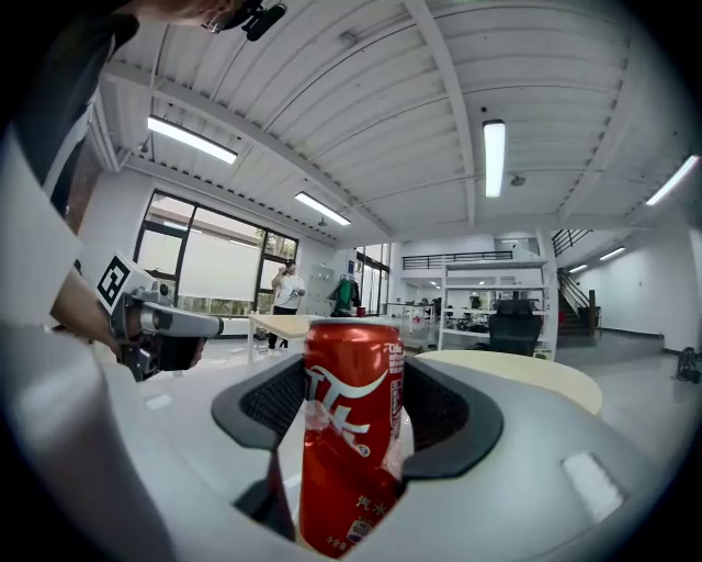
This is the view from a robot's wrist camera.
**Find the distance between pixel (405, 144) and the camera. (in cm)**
159.4 cm.

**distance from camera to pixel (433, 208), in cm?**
284.1 cm.

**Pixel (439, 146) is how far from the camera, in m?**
1.523 m.

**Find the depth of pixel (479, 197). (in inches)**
88.5 in.

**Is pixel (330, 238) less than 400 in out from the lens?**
Yes.

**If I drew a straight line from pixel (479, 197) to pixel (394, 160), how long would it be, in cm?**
163.3 cm.

